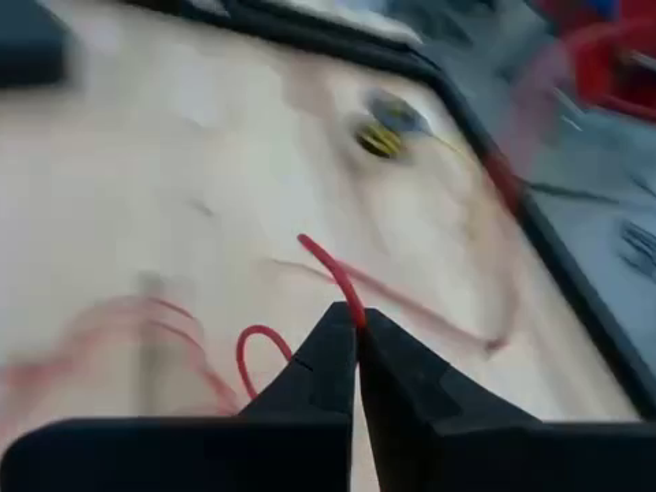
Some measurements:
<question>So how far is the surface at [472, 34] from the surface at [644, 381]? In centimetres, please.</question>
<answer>367.6</answer>
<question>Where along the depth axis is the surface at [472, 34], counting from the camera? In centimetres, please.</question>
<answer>346.2</answer>
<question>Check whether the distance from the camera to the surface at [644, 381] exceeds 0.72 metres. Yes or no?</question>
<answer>No.</answer>
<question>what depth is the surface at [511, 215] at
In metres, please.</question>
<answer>0.466</answer>
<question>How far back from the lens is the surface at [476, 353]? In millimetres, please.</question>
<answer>320</answer>
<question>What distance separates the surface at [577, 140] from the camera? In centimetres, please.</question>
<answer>297.2</answer>
